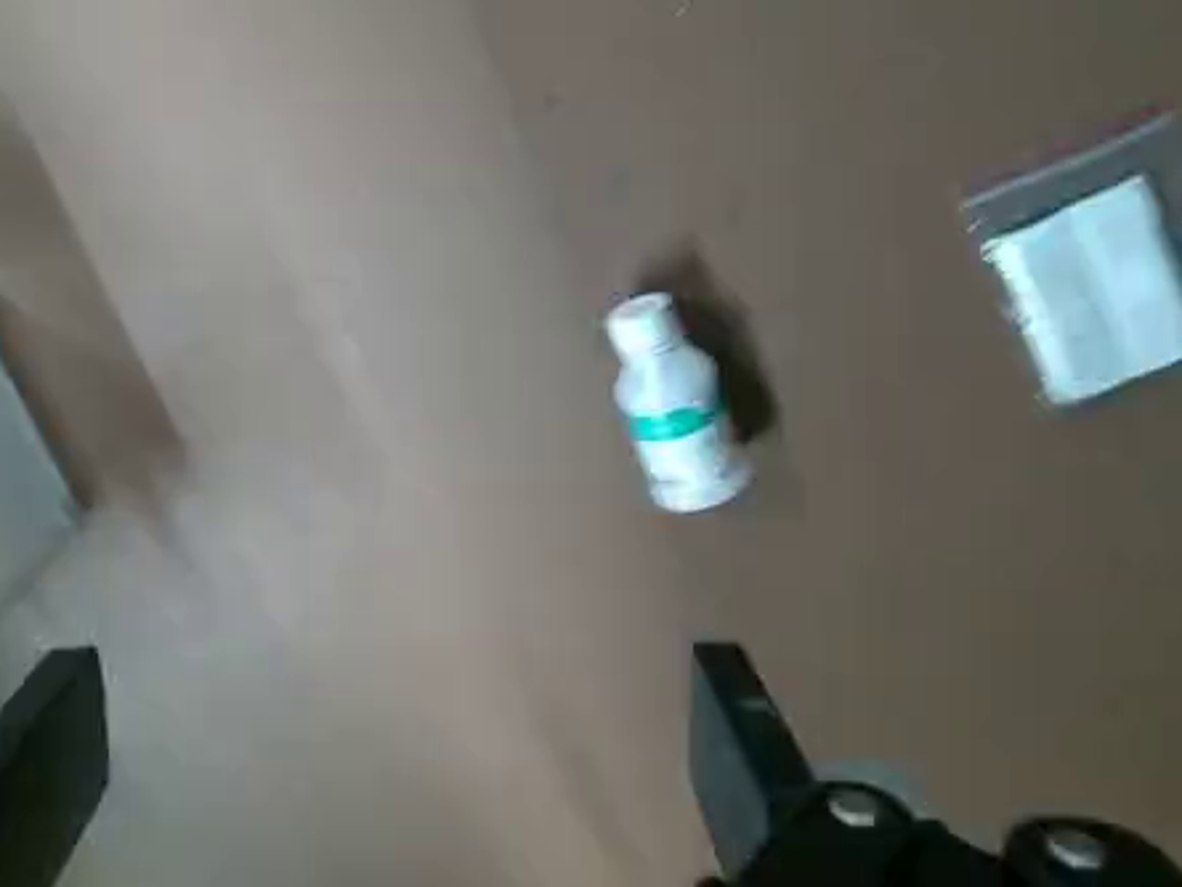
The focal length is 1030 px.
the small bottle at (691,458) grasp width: 4 cm
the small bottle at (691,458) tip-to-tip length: 10 cm
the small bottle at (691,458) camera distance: 48 cm
